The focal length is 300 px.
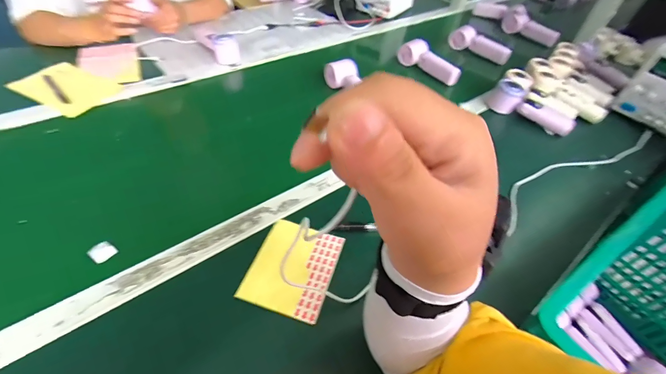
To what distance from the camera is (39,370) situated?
379 millimetres

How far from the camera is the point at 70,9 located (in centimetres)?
76.3

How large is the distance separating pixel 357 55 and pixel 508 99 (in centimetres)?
62.9

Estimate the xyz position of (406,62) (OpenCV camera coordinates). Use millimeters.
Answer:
(196, -331, 810)

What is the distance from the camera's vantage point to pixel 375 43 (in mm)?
1131

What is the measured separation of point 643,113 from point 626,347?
18.95 inches

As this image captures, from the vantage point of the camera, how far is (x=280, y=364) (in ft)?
1.79

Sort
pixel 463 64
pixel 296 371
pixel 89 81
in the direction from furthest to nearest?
pixel 463 64 → pixel 89 81 → pixel 296 371

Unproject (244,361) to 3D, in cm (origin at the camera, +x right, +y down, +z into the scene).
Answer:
(-15.8, 31.0, 53.9)

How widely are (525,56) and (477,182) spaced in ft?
3.64

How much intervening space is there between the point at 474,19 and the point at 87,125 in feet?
4.26

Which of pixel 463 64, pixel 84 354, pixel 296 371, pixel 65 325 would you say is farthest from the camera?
pixel 463 64

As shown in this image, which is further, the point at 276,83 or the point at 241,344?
the point at 276,83

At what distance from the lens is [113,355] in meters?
0.45

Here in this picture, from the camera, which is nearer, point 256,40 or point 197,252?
point 197,252

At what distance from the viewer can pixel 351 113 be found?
9.2 cm

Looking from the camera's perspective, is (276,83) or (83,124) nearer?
(83,124)

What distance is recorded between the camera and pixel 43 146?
528 millimetres

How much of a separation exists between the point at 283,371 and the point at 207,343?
0.14 metres

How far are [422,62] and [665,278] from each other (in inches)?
26.37

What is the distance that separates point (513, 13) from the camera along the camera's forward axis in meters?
1.10

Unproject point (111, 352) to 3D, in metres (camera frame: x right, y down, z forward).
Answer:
(-0.326, 0.243, 0.446)

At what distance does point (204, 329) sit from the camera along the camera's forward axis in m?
0.54
